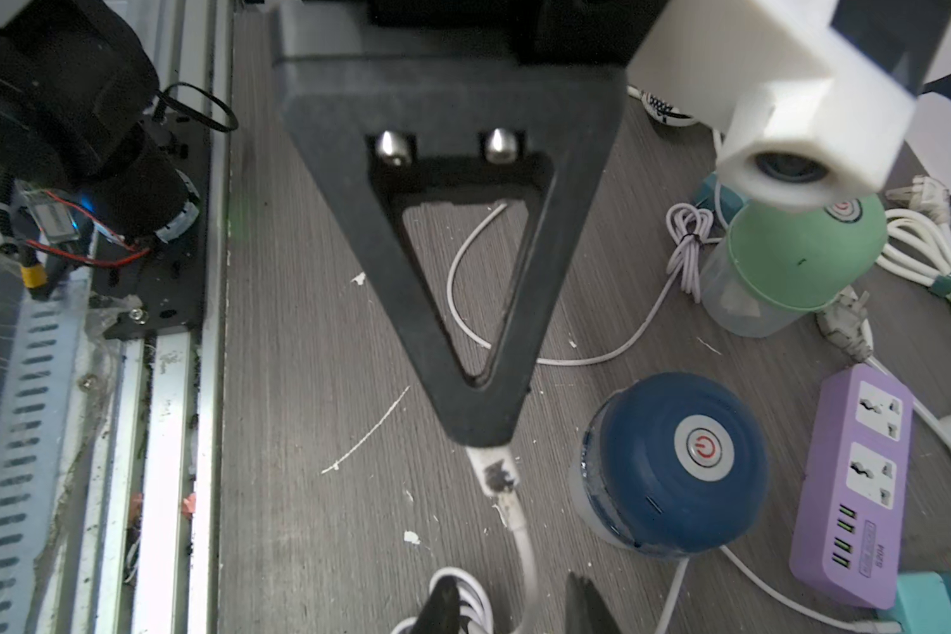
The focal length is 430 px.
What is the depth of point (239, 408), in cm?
30.2
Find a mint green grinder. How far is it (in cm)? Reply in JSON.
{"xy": [780, 264], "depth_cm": 28.2}
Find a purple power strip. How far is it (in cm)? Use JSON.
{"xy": [853, 496], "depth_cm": 28.7}
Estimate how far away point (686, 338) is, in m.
0.36
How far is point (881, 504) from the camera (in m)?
0.29
